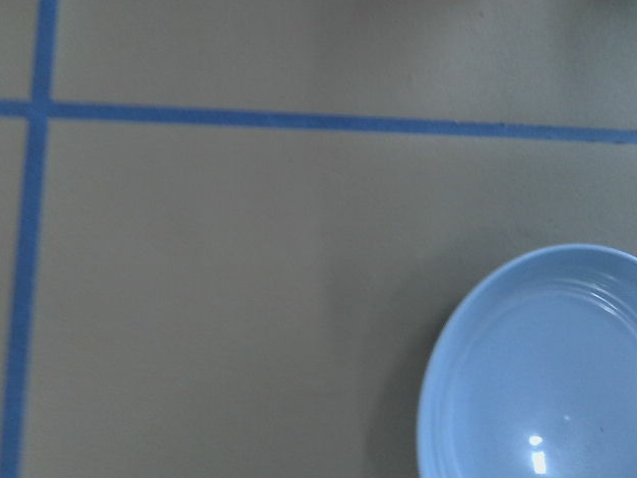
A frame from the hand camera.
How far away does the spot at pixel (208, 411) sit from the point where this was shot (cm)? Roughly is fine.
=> Around 22 cm.
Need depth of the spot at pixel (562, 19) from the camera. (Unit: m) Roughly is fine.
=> It's about 0.29 m away.
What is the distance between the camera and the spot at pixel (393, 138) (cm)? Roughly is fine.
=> Looks like 25 cm.
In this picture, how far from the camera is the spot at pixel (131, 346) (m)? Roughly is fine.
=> It's 0.21 m away.
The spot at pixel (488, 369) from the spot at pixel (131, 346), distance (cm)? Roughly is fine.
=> About 18 cm, straight-line.
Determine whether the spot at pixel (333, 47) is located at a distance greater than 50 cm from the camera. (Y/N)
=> N
